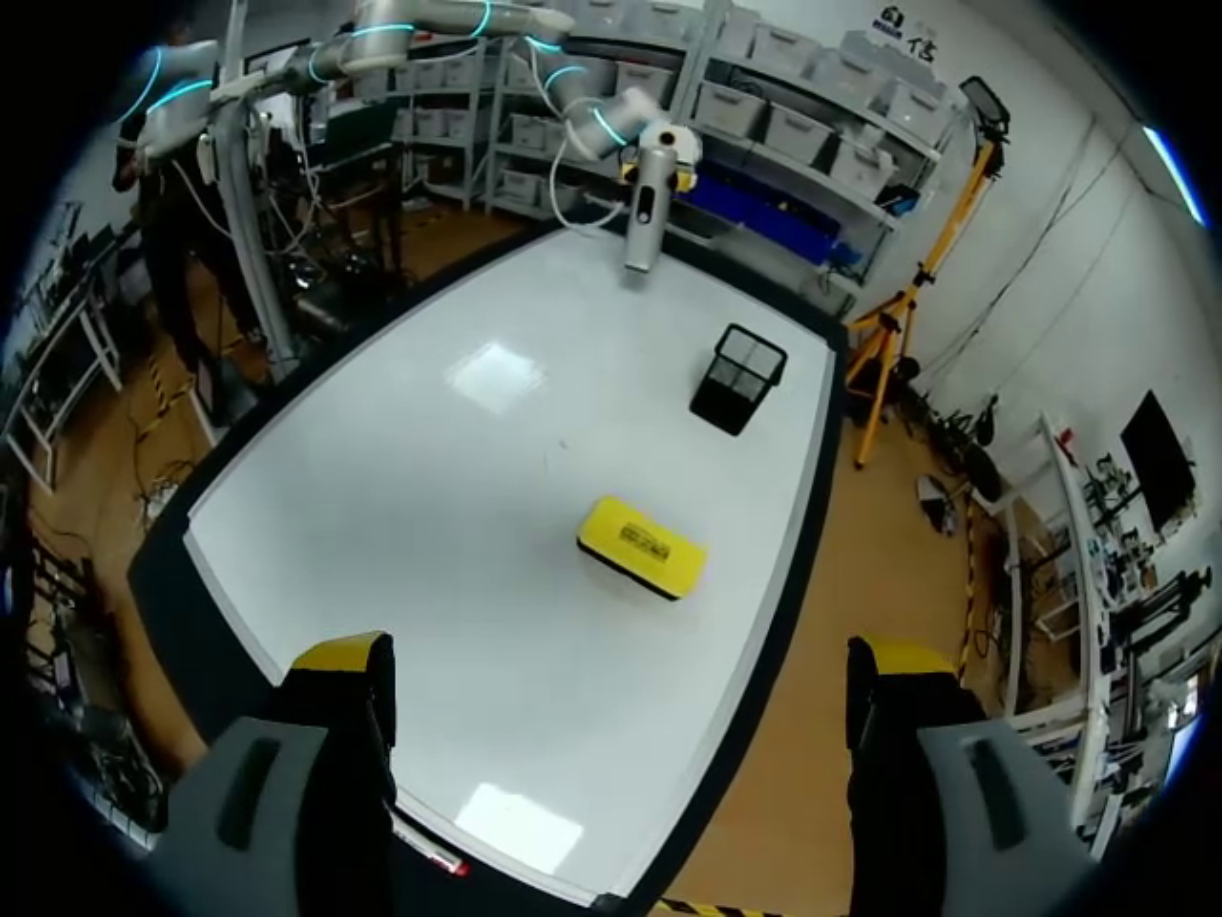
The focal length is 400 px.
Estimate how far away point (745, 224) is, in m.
1.603
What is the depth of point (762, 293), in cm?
72.4
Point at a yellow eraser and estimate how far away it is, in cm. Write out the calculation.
Position in the image: (621, 535)
Edges: (588, 518), (696, 579)
Size in pixels = √((696 − 588)² + (579 − 518)²) = 124 px
Real size ≈ 10.9 cm
Distance = focal length × real size ÷ size in pixels = 400 × 10.9 ÷ 124 = 35.2 cm
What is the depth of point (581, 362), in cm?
49.6
